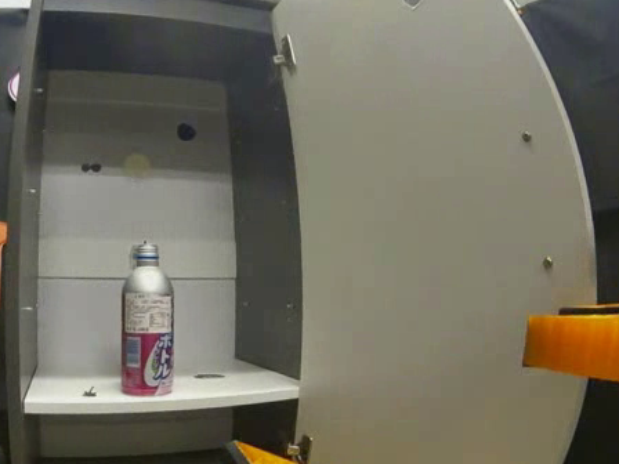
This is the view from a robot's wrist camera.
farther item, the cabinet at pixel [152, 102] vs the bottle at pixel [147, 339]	the cabinet
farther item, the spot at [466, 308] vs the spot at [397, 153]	the spot at [397, 153]
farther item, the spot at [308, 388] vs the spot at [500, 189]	the spot at [308, 388]
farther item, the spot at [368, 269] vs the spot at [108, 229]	the spot at [108, 229]
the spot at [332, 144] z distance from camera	51.1 centimetres
